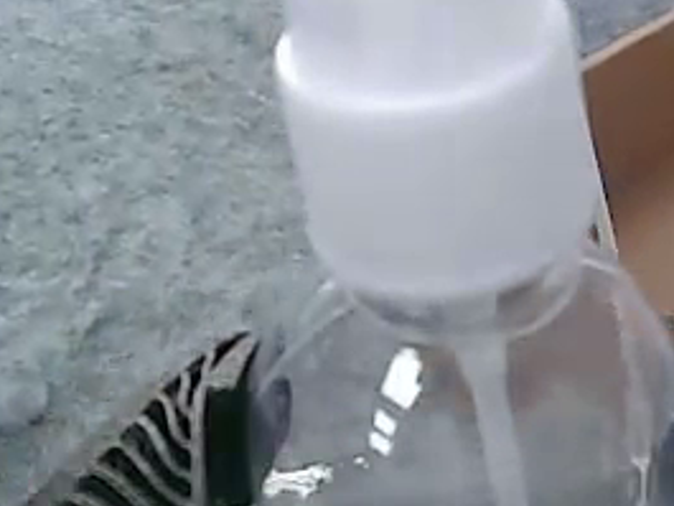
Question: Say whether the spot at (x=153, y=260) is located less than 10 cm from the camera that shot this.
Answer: nope

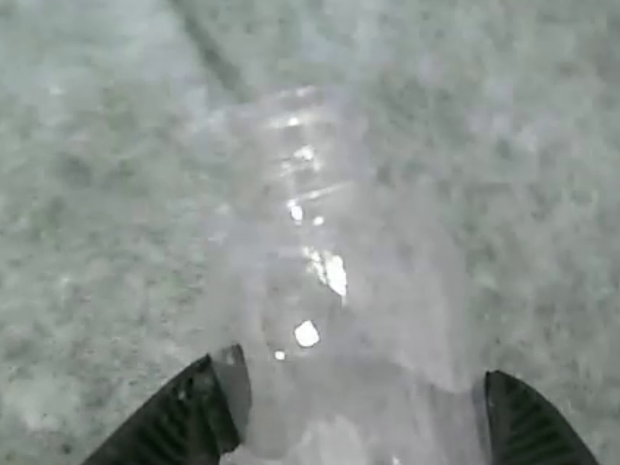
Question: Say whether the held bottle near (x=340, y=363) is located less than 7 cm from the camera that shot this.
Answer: nope

